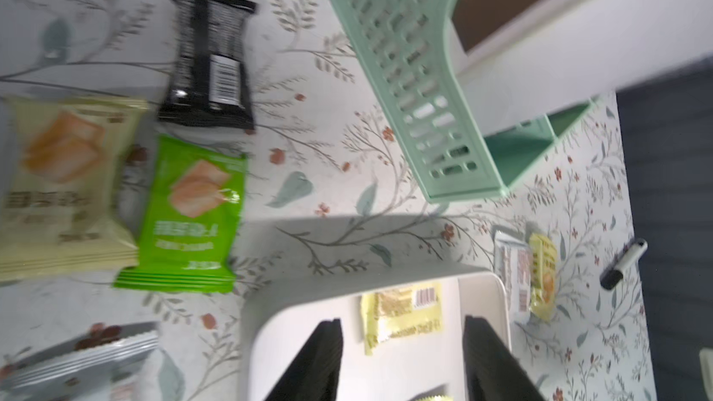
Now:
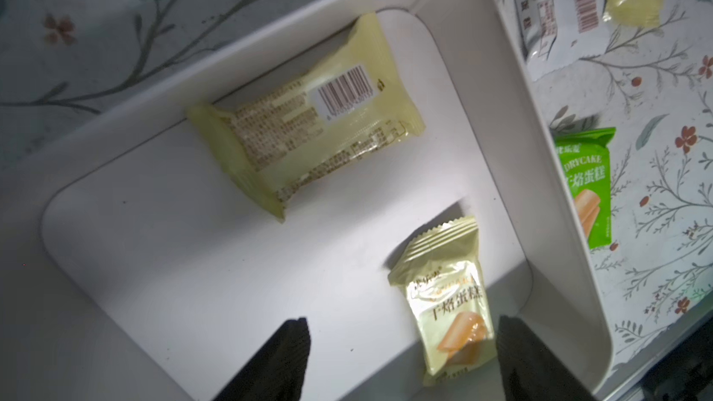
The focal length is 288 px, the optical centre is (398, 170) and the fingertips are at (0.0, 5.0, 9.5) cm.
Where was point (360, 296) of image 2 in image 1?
out of view
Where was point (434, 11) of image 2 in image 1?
[468, 281]
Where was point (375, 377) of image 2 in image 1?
out of view
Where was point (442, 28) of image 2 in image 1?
[468, 285]
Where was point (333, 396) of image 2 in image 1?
out of view
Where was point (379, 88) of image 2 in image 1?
[436, 300]
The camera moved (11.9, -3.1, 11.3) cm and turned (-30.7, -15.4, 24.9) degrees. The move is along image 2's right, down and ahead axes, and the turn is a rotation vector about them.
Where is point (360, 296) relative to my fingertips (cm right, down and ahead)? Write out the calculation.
In image 1: out of view, so can't triangulate
Estimated depth ≈ 15.3 cm
Right of the camera ≈ -2.0 cm
Down from the camera ≈ 6.3 cm
From the fingertips = (right, down, depth) - fingertips = (-2.0, 6.3, 15.3) - (0.0, 5.0, 9.5) = (-2.0, 1.3, 5.8) cm
Between the fingers? no
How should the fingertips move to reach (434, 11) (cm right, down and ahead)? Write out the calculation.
In image 1: (468, 281)
Lens distortion: small
Corrected for the turn = (468, 281) rotated by (30.7, 15.4, -24.9) degrees = (565, 67)
Shift in x = 565 - 434 = 131 px
Pixels from centre = 565 - 398 = 167 px
Depth = (focal length · move right - pixels from centre · move ahead) / shift = (288 · 11.9 - 167 · 11.3) / 131 = (3427.2 - 1887.1) / 131 = 1540.1 / 131 = 11.8 cm
Right of the camera ≈ 1.5 cm
Down from the camera ≈ -6.1 cm
From the fingertips = (right, down, depth) - fingertips = (1.5, -6.1, 11.8) - (0.0, 5.0, 9.5) = (1.5, -11.1, 2.3) cm
Between the fingers? no
